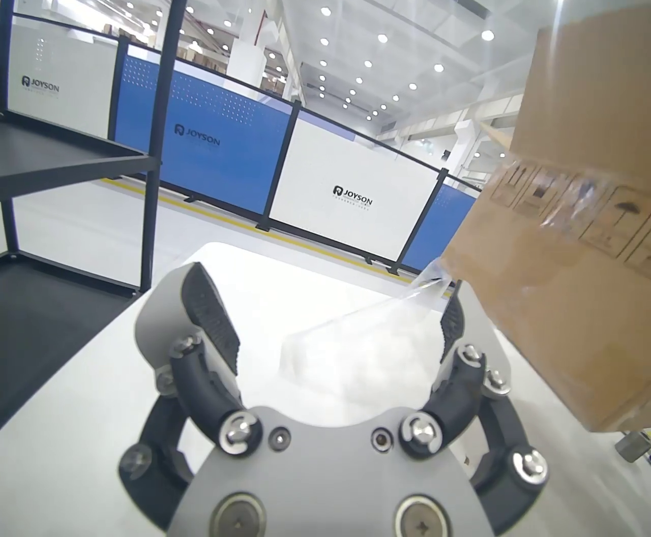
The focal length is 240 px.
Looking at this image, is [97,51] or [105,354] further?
[97,51]

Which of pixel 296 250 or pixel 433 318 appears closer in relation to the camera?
pixel 433 318

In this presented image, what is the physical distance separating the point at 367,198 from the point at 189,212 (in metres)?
1.62

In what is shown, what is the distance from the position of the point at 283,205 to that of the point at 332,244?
63.1 centimetres

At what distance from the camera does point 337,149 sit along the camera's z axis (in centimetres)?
215.7

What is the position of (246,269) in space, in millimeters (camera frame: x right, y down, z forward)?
(-159, 2, 452)

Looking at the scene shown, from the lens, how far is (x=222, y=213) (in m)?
2.36

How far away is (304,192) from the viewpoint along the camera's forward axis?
7.535ft

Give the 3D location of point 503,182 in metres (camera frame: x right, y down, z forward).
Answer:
(0.202, -0.102, 0.280)

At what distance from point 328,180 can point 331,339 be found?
210.9cm

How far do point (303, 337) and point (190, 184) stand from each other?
2.40 meters

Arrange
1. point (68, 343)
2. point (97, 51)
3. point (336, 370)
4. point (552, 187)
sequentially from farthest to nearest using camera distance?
point (97, 51)
point (68, 343)
point (336, 370)
point (552, 187)

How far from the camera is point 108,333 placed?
0.794 ft

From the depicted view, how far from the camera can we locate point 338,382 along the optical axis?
0.998 ft

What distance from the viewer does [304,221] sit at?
7.927 feet

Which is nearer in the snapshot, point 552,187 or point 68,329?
point 552,187

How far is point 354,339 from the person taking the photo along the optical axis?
387 mm

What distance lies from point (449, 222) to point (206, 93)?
2.51 metres

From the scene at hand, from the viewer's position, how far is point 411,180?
230.7cm

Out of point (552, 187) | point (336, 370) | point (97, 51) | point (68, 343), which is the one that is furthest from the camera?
point (97, 51)

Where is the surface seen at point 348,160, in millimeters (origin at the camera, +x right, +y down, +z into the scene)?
(147, -979, 2201)

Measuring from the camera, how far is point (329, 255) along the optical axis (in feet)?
7.94

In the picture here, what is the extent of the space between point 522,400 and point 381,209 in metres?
2.18
